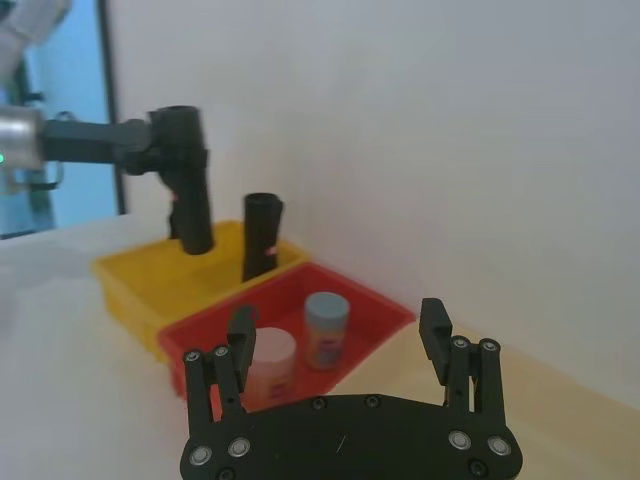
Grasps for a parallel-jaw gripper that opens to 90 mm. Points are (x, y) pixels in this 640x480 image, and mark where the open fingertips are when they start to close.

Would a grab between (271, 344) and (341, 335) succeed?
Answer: No

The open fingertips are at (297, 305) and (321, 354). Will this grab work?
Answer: Yes

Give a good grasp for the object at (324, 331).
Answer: [[294, 321], [354, 330]]

